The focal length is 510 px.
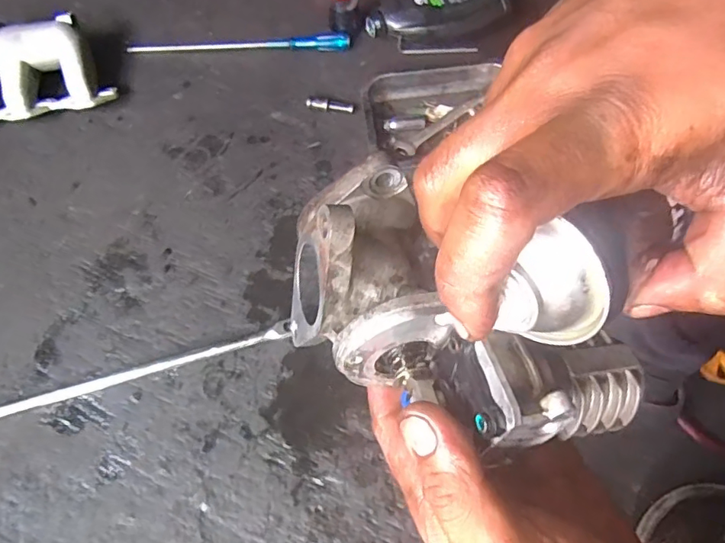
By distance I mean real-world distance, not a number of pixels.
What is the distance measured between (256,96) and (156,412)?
20.63 inches

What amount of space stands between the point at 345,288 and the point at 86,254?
0.689m

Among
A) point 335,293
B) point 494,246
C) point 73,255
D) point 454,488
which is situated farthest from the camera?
point 73,255

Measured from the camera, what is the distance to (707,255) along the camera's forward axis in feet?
0.535

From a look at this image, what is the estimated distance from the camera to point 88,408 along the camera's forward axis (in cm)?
69.5

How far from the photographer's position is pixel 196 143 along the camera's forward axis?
0.839 meters

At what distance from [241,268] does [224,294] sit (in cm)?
4.5

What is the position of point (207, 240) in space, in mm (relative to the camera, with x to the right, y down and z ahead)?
(-234, -47, 777)

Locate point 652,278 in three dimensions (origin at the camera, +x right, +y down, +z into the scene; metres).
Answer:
(0.099, 0.002, 0.176)

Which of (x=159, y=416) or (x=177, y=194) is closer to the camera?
(x=159, y=416)

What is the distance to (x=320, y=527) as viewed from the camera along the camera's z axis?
630 millimetres

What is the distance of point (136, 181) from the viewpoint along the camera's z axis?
817mm

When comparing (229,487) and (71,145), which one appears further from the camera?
(71,145)

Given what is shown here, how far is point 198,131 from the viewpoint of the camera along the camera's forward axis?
847 millimetres

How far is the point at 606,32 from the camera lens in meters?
0.152

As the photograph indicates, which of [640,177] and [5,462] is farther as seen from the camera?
[5,462]

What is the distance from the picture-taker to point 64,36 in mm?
838

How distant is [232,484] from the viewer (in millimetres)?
656

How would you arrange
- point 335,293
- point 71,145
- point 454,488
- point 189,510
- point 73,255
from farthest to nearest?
1. point 71,145
2. point 73,255
3. point 189,510
4. point 335,293
5. point 454,488

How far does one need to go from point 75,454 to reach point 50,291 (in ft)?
0.780

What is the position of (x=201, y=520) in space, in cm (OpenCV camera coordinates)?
(-20.1, 31.0, 64.1)

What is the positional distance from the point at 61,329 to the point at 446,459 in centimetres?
71.9

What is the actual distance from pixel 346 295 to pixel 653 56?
0.136 meters
